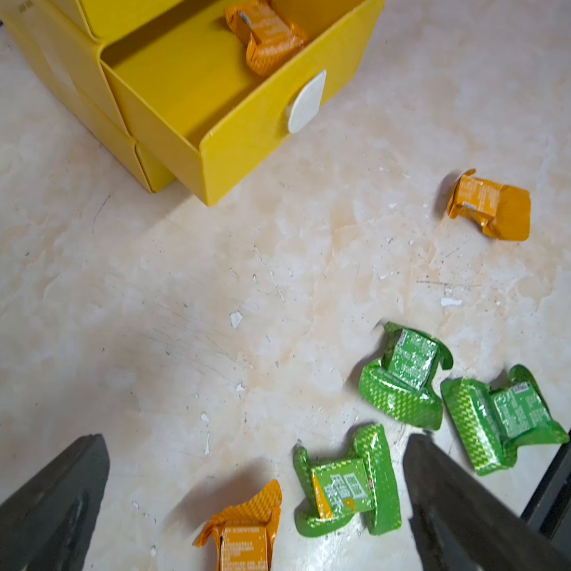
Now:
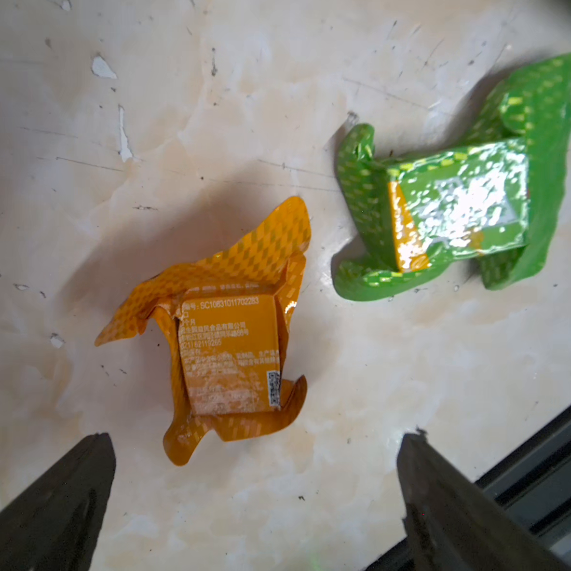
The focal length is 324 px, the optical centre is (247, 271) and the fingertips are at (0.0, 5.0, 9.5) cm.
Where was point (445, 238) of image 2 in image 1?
[339, 503]
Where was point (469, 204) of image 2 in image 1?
[345, 487]
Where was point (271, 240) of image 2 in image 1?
[265, 498]
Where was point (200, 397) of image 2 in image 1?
out of view
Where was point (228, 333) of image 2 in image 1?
[244, 548]
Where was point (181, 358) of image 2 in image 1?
[221, 562]
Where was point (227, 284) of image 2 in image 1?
[245, 520]
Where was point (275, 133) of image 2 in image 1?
[267, 446]
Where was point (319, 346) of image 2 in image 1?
[290, 567]
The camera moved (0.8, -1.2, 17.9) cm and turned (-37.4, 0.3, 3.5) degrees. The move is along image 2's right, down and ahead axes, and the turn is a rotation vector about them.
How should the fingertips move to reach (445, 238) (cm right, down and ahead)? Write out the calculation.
In image 1: (339, 503)
Lens distortion: small
With the camera's turn undone = (339, 503) rotated by (37.4, -0.3, -3.5) degrees = (326, 256)
Disparity in x = 326 - 445 = -119 px
Pixels from centre = 326 - 247 = 79 px
Depth = (focal length * move right - pixels from centre * move ahead) / disparity = (324 * 0.8 - 79 * 17.9) / (-119) = (259.2 - 1414.1) / (-119) = -1154.9 / (-119) = 9.7 cm
Right of the camera = (x - centre x) * depth / focal length = (445 - 247) * 9.7 / 324 = 5.9 cm
Down from the camera = (y - centre y) * depth / focal length = (238 - 271) * 9.7 / 324 = -1.0 cm
From the fingertips = (right, down, depth) - fingertips = (5.9, -1.0, 9.7) - (0.0, 5.0, 9.5) = (5.9, -6.0, 0.2) cm
Would the fingertips close on that exact spot? no
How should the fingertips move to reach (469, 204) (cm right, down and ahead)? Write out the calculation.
In image 1: (345, 487)
Lens distortion: small
With the camera's turn undone = (345, 487) rotated by (37.4, -0.3, -3.5) degrees = (332, 245)
Disparity in x = 332 - 469 = -137 px
Pixels from centre = 332 - 247 = 85 px
Depth = (focal length * move right - pixels from centre * move ahead) / disparity = (324 * 0.8 - 85 * 17.9) / (-137) = (259.2 - 1521.5) / (-137) = -1262.3 / (-137) = 9.2 cm
Right of the camera = (x - centre x) * depth / focal length = (469 - 247) * 9.2 / 324 = 6.3 cm
Down from the camera = (y - centre y) * depth / focal length = (204 - 271) * 9.2 / 324 = -1.9 cm
From the fingertips = (right, down, depth) - fingertips = (6.3, -1.9, 9.2) - (0.0, 5.0, 9.5) = (6.3, -6.9, -0.3) cm
Would the fingertips close on that exact spot? no
